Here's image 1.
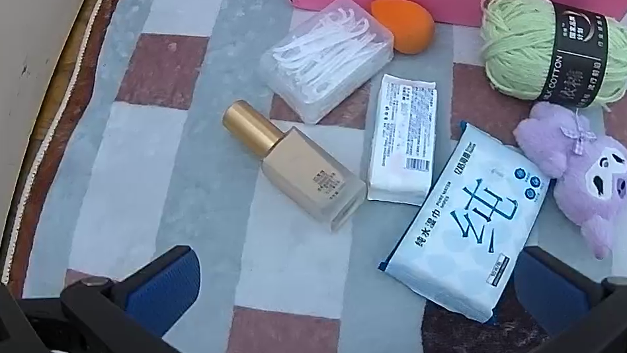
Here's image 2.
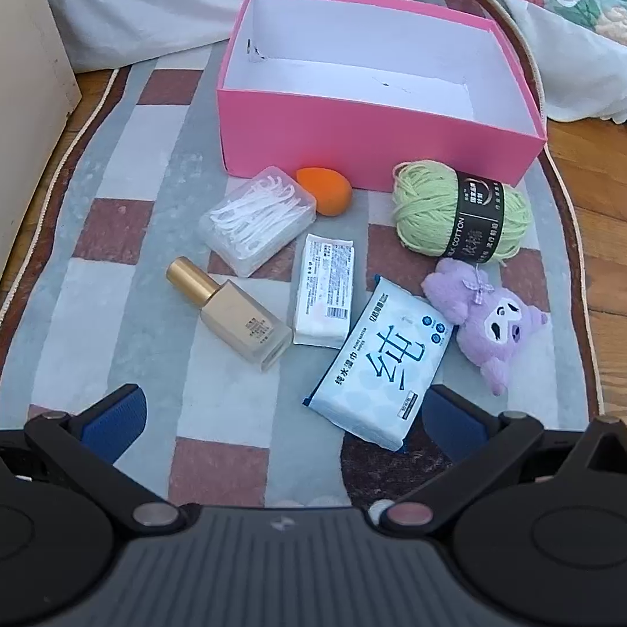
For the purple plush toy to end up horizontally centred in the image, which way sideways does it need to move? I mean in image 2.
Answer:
Left.
